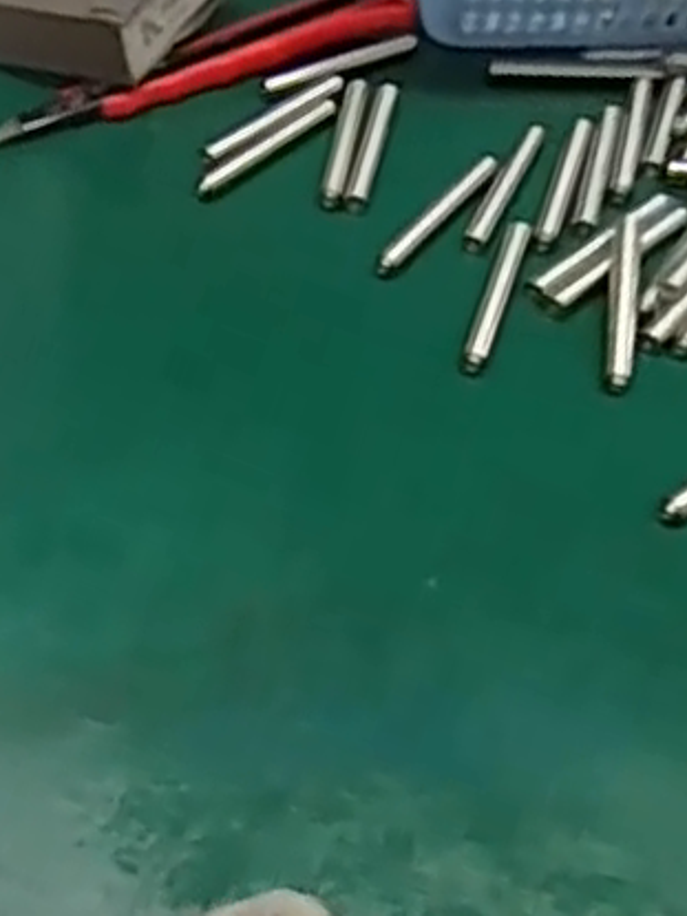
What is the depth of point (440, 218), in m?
0.43
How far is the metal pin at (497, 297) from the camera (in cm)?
41.7
